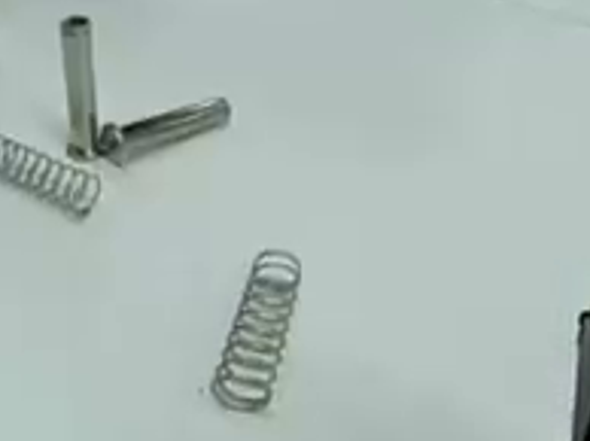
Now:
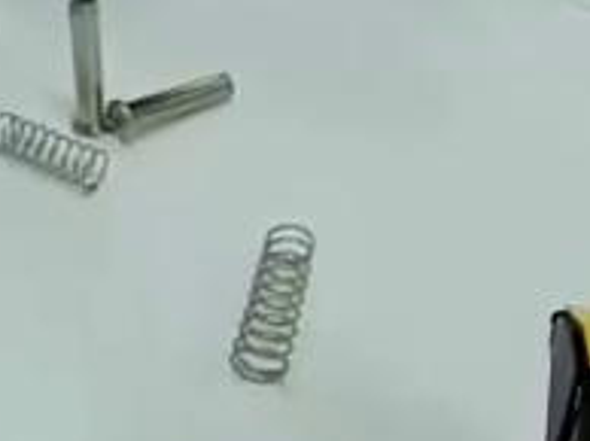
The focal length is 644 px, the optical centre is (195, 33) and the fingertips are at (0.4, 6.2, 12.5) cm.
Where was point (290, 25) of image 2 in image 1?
[289, 49]
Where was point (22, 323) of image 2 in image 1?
[8, 347]
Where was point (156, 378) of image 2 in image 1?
[139, 403]
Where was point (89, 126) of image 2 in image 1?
[83, 150]
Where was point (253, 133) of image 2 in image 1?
[247, 157]
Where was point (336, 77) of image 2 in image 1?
[333, 101]
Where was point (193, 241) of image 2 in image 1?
[181, 267]
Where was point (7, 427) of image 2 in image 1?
out of view
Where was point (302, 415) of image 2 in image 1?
[291, 435]
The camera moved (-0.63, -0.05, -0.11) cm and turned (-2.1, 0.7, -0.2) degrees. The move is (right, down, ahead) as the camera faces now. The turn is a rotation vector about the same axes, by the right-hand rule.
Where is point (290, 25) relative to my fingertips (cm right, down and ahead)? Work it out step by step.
Match in image 1: (289, 49)
Lens distortion: too large to triangulate
Depth ≈ 36.6 cm
Right of the camera = (x - centre x) · depth / focal length = (290 - 195) · 36.6 / 644 = 5.4 cm
Down from the camera = (y - centre y) · depth / focal length = (25 - 33) · 36.6 / 644 = -0.5 cm
Offset = (right, down, depth) - fingertips = (5.4, -0.5, 36.6) - (0.4, 6.2, 12.5) = (5.0, -6.7, 24.1) cm
Would closing now pinch that exact spot? no
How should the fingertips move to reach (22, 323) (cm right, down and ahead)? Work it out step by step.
Match in image 1: (8, 347)
Lens distortion: too large to triangulate
Depth ≈ 17.1 cm
Right of the camera ≈ -5.1 cm
Down from the camera ≈ 8.6 cm
Offset = (right, down, depth) - fingertips = (-5.1, 8.6, 17.1) - (0.4, 6.2, 12.5) = (-5.5, 2.4, 4.6) cm
Would closing now pinch that exact spot? no
